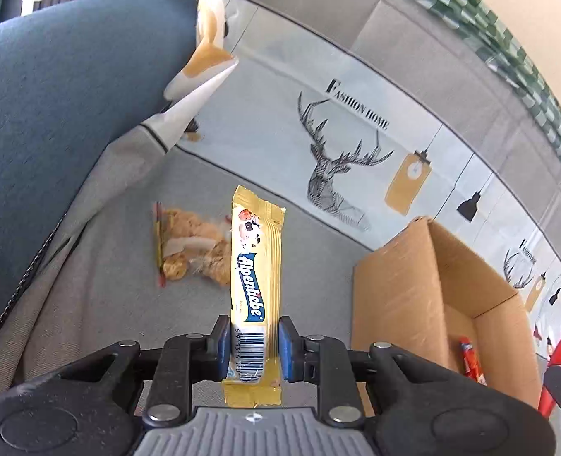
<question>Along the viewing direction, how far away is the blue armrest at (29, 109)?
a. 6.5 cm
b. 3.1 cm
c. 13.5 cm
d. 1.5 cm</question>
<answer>c</answer>
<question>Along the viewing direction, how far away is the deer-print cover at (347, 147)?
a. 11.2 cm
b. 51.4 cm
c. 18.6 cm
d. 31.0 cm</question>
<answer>b</answer>
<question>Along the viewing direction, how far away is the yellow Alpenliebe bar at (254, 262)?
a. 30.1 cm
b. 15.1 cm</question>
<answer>b</answer>
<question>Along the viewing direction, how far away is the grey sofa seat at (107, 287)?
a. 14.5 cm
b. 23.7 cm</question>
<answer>b</answer>
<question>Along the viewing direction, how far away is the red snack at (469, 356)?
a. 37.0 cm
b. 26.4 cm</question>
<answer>a</answer>
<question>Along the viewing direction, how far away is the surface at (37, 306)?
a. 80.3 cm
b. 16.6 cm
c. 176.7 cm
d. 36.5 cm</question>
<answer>b</answer>
